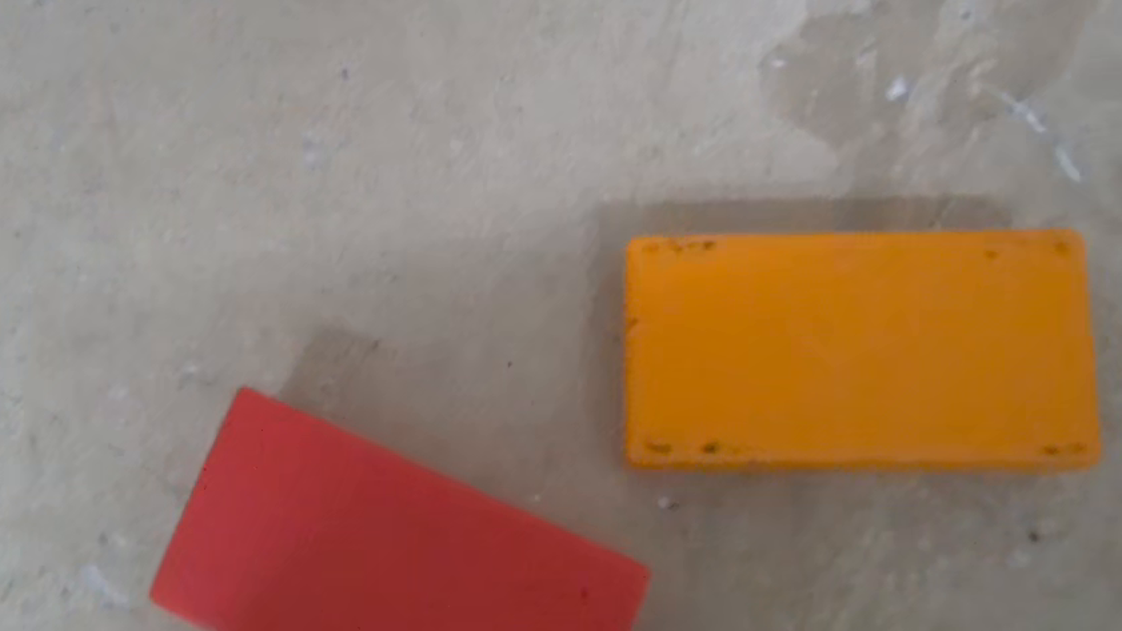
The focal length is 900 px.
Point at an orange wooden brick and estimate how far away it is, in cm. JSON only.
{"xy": [807, 347], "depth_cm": 11.5}
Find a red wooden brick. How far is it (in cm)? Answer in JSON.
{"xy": [372, 574], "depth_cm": 11.6}
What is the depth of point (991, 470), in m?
0.115
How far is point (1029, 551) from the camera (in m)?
0.123
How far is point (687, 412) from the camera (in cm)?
11.5
